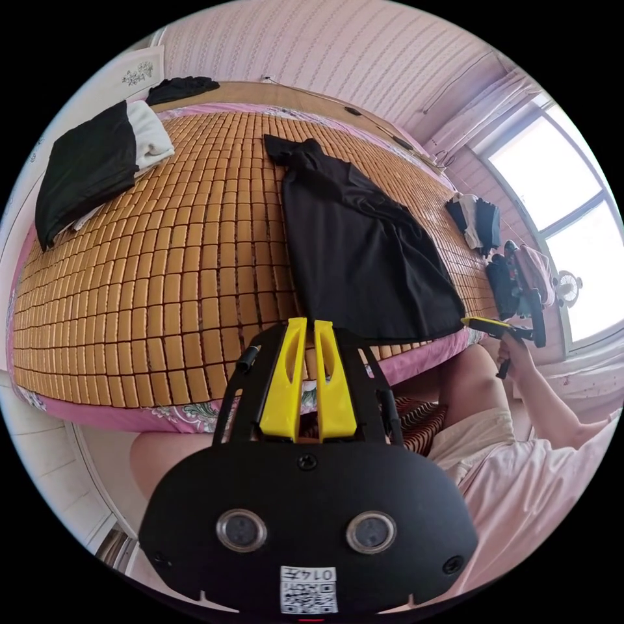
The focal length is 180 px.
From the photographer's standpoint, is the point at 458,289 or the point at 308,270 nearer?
the point at 308,270

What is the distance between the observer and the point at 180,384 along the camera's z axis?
7.19 inches

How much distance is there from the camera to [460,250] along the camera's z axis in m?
0.58

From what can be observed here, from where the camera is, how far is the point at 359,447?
49mm

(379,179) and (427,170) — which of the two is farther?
(427,170)

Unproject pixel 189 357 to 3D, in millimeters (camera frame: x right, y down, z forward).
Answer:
(-156, 51, 196)

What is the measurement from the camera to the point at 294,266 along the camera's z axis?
0.854 feet

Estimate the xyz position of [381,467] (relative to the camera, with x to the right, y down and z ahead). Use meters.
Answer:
(0.021, 0.046, 0.043)

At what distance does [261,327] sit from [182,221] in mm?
224

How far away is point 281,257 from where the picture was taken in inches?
10.92

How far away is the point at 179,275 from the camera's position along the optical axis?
0.702 ft

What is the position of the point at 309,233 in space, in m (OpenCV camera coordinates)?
(-0.007, -0.143, 0.293)

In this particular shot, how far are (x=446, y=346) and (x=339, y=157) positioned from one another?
0.65 meters

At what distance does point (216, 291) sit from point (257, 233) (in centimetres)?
11.9

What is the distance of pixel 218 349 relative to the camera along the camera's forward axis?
0.694 ft

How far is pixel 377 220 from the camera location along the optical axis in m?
0.37

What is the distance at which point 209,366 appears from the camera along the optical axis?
7.95 inches

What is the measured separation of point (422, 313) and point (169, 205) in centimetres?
52.7

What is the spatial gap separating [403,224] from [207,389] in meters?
0.53

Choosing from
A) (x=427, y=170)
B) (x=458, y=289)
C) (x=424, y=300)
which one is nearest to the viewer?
(x=424, y=300)

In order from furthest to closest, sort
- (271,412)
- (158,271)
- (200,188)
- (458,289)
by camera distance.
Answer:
1. (458,289)
2. (200,188)
3. (158,271)
4. (271,412)

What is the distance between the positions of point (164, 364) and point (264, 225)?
259 millimetres
